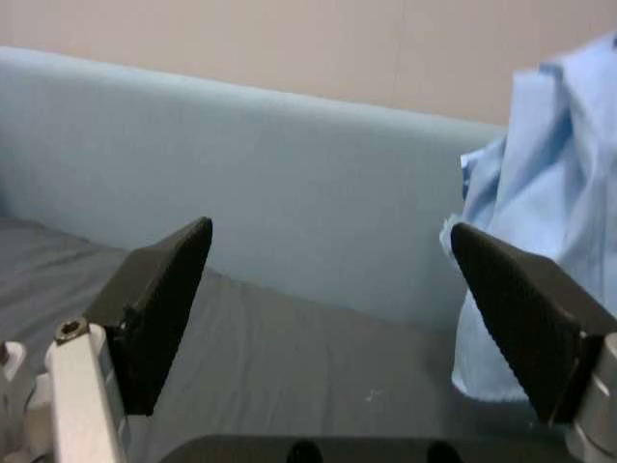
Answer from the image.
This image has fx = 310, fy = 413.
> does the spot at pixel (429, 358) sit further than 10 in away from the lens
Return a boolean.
True
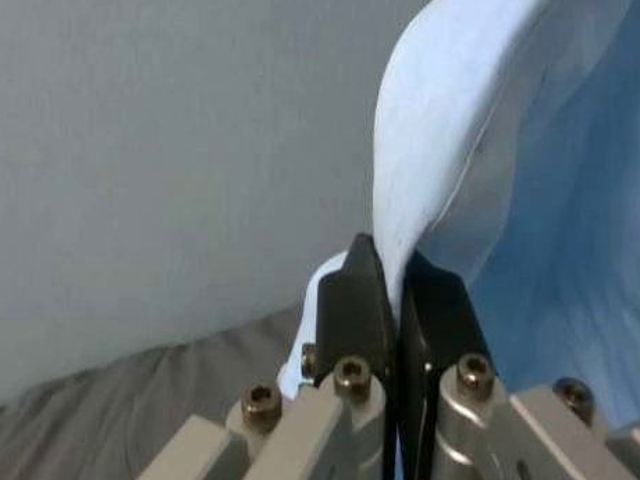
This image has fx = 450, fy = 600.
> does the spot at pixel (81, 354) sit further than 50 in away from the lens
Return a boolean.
False
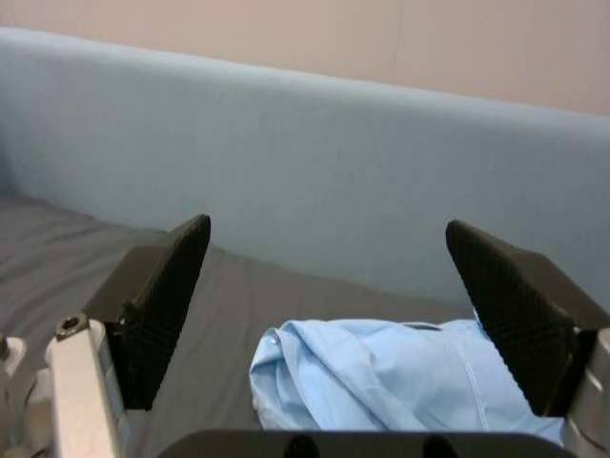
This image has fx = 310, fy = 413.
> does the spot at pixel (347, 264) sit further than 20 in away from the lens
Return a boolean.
True
